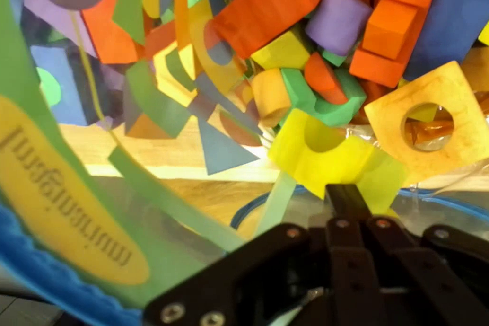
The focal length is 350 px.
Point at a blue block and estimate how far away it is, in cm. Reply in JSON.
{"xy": [458, 18], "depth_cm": 23.2}
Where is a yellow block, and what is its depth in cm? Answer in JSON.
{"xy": [286, 52], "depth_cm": 27.1}
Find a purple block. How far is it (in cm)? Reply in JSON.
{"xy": [338, 20], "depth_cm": 24.4}
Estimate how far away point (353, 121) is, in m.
0.31
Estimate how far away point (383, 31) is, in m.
0.23
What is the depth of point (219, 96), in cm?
25.9
